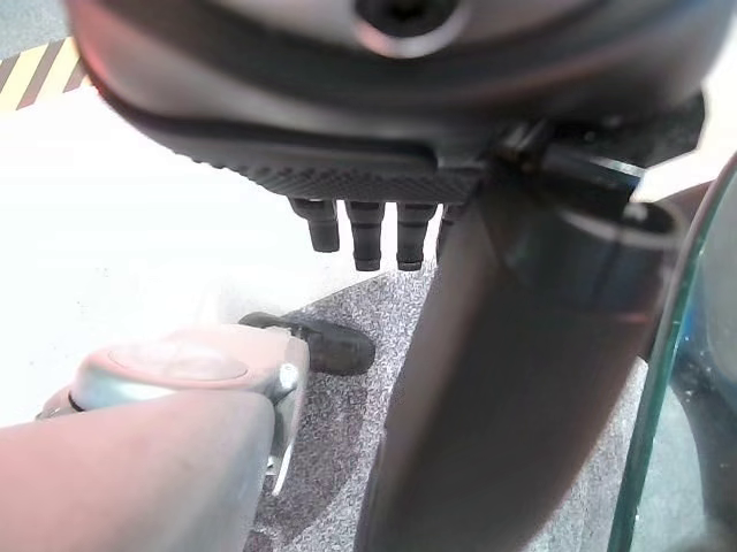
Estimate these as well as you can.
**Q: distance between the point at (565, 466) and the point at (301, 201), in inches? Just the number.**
6.0

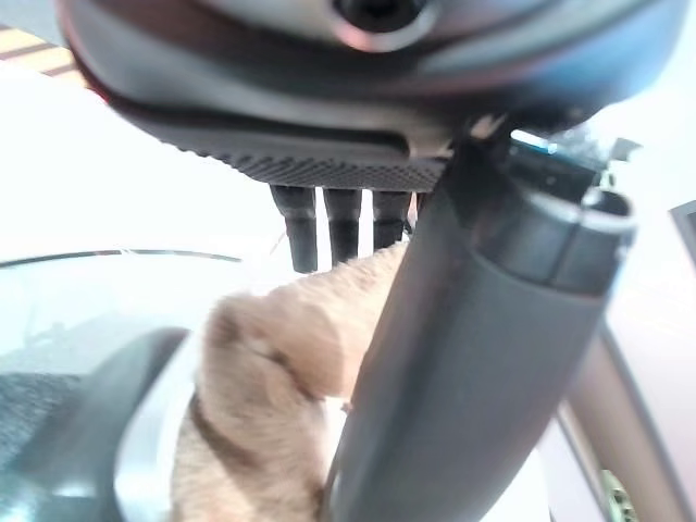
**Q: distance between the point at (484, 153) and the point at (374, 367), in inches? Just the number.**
1.8

